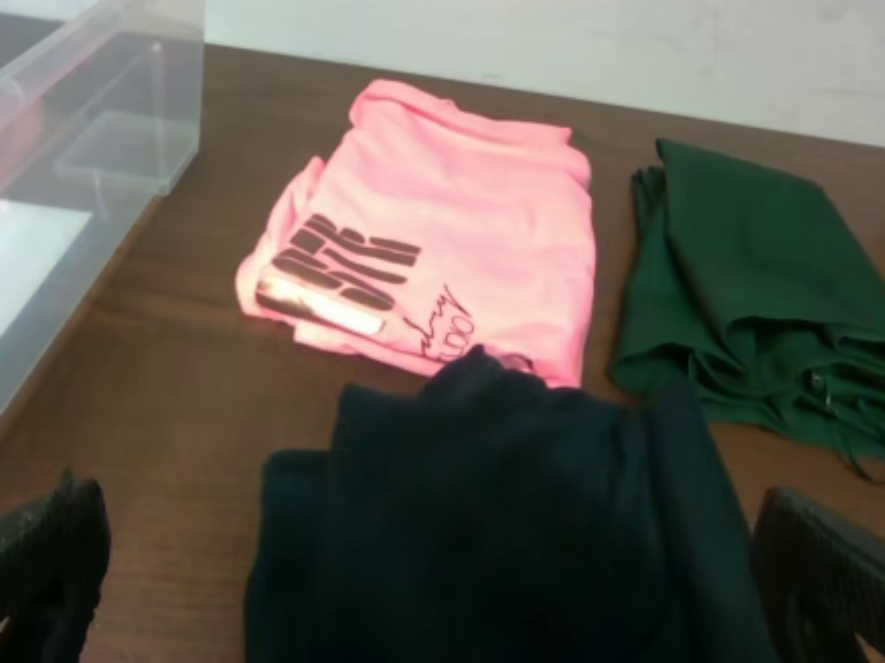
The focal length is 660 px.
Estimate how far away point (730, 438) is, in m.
0.319
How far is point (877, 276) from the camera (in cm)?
41.7
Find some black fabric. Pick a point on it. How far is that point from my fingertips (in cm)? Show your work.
Where the fingertips would meet: at (425, 537), depth: about 9.5 cm
Black fabric: at (507, 528), depth: about 24.2 cm
Ahead = object depth - fingertip depth = 24.2 - 9.5 = 14.7 cm
Right of the fingertips: about 3.0 cm
Down from the fingertips: about 5.1 cm
Straight-line distance = sqrt(ahead^2 + right^2 + down^2) = sqrt(14.7^2 + 3.0^2 + 5.1^2) = 15.8 cm
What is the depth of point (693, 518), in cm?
24.0
